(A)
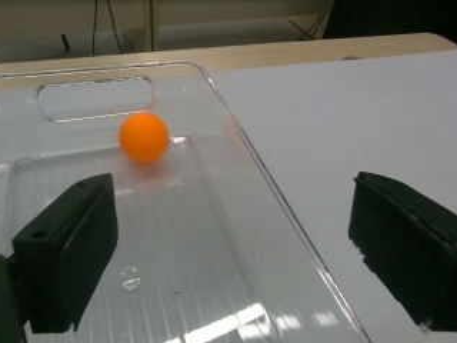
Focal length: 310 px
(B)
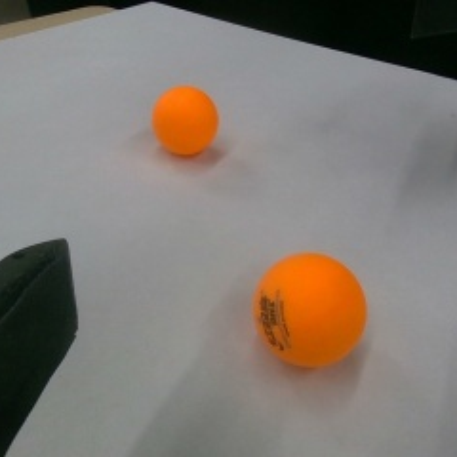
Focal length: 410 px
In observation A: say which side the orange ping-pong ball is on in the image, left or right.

left

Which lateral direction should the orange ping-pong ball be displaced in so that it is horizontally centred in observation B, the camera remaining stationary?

left

